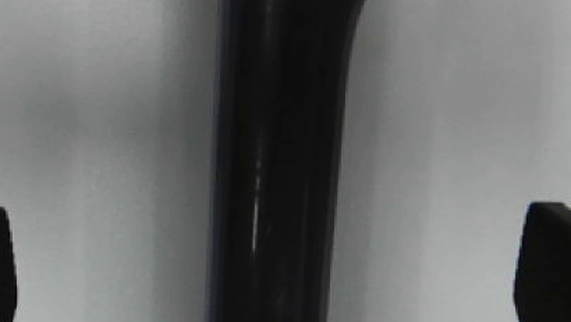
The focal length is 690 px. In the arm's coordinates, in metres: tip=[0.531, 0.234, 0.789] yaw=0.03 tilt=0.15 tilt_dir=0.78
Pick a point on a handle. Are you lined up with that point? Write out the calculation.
Handle: pixel (277, 119)
Spot straight below the gripper: (236, 129)
Offset right in the image ≈ 0.010 m
Offset up in the image ≈ 0.003 m
Image right, in the arm's axes = (cos(yaw), sin(yaw)) = (cos(0.03), sin(0.03)) = (1.000, 0.030)
Image up, in the arm's axes = (-sin(yaw), cos(yaw)) = (-0.030, 1.000)
Move = offset right · image right + offset up · image up = 0.010 · (1.000, 0.030) + 0.003 · (-0.030, 1.000) = (0.010, 0.003) m
Target = tip + move = (0.531, 0.234) + (0.010, 0.003) = (0.541, 0.237) m
Distance to move = √(0.010² + 0.003²) = 0.010 m
Lined up (within 0.02 m)? 0.010 < 0.02, so yes
